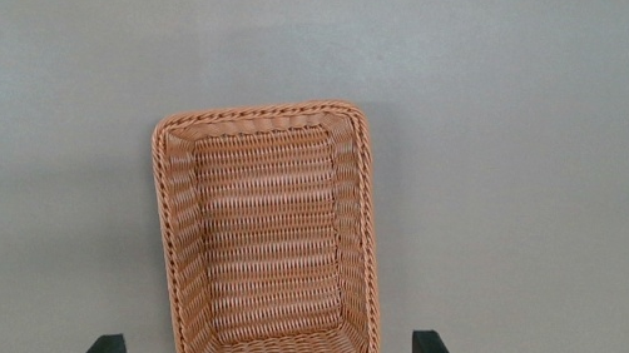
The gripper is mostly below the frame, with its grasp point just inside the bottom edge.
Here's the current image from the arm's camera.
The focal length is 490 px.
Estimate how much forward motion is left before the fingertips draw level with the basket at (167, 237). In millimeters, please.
Around 376 millimeters
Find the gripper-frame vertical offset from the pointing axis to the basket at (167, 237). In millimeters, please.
66 millimeters down
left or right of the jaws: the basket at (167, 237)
Left
